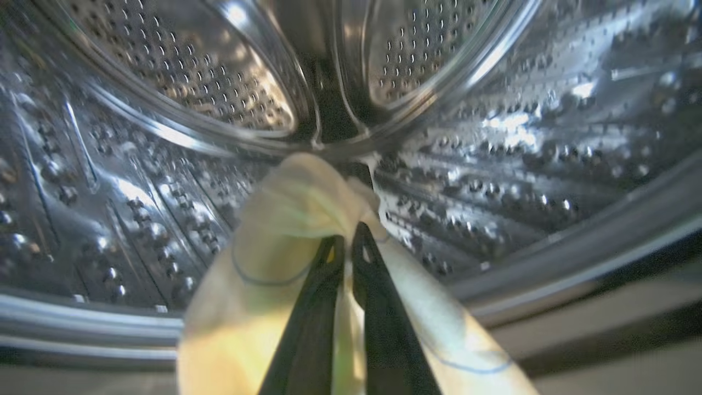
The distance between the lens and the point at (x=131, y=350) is 12.5cm.
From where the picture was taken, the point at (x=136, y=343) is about 12.7cm away.
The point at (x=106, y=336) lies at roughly 12.3cm from the camera.
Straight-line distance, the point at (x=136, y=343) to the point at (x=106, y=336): 1.4cm.
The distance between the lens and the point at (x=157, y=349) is 13.0cm.
